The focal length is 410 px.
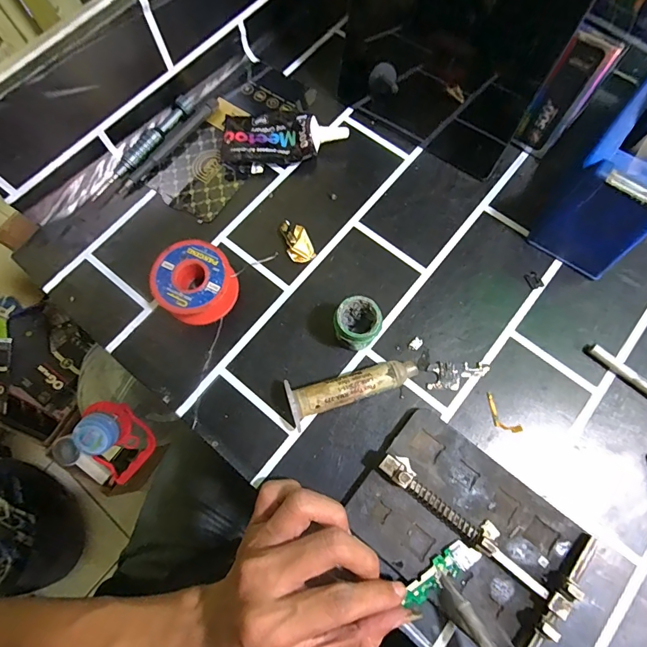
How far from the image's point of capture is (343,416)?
0.273 meters

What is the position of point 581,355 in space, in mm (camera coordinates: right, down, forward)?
(180, 22, 282)

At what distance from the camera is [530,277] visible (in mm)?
300

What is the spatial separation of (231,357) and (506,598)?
22.4cm

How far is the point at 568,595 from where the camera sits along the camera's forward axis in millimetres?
224

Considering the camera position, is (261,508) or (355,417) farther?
(355,417)

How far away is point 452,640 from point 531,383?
0.164m

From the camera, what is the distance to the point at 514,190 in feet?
1.061

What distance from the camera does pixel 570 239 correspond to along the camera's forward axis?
285 millimetres

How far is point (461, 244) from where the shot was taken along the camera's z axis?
311 mm

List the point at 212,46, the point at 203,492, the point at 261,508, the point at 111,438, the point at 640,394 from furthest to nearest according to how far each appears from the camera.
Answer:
the point at 111,438, the point at 203,492, the point at 212,46, the point at 640,394, the point at 261,508

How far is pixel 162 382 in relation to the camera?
0.925ft

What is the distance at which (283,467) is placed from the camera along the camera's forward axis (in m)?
0.265

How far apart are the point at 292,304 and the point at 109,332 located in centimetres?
13.3

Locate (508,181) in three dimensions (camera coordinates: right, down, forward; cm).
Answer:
(14.9, -11.4, 32.7)

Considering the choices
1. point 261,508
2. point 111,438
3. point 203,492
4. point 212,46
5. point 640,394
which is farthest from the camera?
point 111,438

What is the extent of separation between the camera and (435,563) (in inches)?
9.39

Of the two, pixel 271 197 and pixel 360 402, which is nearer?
pixel 360 402

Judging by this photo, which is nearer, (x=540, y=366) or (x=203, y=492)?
(x=540, y=366)

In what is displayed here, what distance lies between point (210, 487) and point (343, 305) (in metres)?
0.339

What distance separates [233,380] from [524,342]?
0.206m

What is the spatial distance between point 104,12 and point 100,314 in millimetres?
198

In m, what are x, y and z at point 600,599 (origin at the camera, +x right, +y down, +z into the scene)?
(0.162, 0.162, 0.238)
